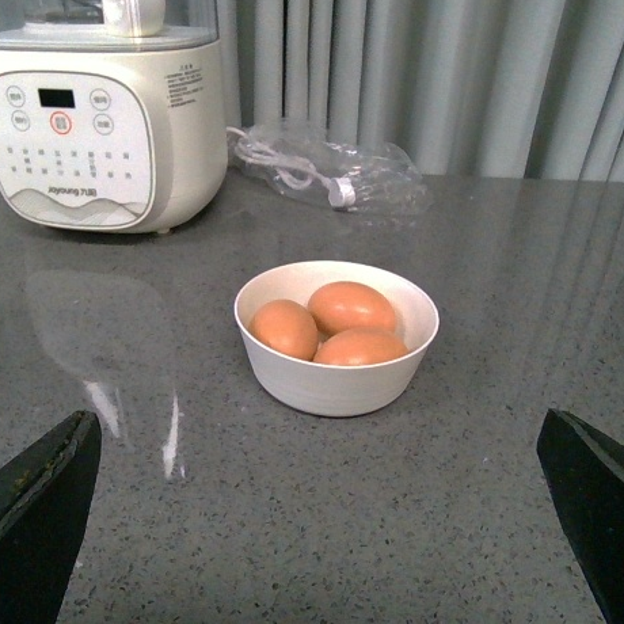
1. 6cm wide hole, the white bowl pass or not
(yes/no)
No.
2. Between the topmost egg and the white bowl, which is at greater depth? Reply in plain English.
Seen from the camera, of the topmost egg and the white bowl the further one is the topmost egg.
